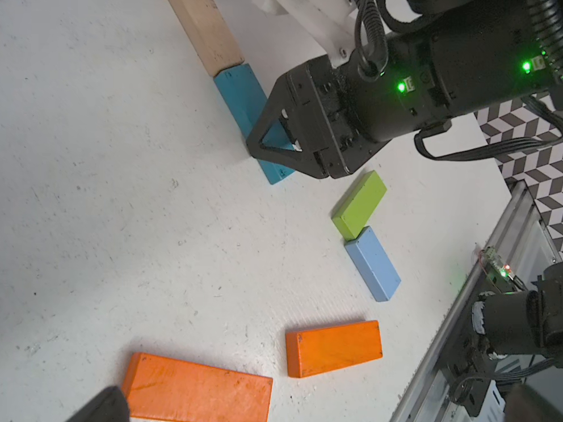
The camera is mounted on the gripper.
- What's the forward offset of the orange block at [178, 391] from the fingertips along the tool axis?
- 3.1in
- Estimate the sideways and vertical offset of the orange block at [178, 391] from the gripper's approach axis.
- Left: 2.6in, then down: 4.3in
